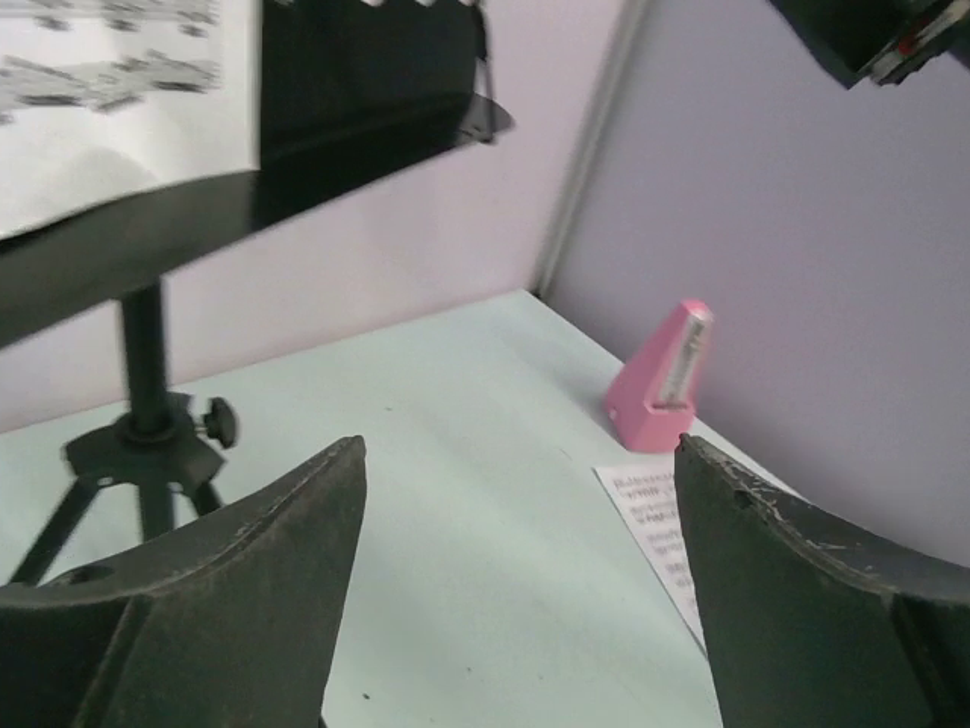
**Question:** What's the fingertip-to-target distance if the target is the sheet-music page at [79, 102]?
**Answer:** 132 mm from the fingertips.

